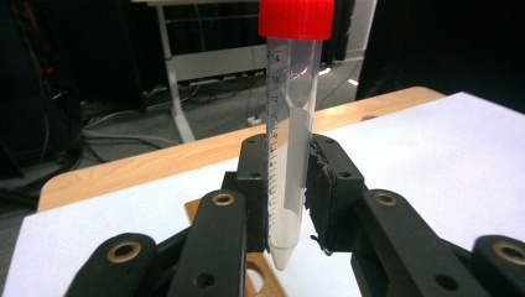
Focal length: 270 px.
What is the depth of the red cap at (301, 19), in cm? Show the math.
Real span ≈ 1.8 cm
Edge pixels: (259, 19), (331, 19)
Span in pixels = 331 − 259 = 72 px
Distance from the camera = focal length × real span ÷ span in pixels = 270 × 1.8 ÷ 72 = 6.8 cm
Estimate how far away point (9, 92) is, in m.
1.011
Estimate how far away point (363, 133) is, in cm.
45.0
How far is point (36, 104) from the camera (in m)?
1.082
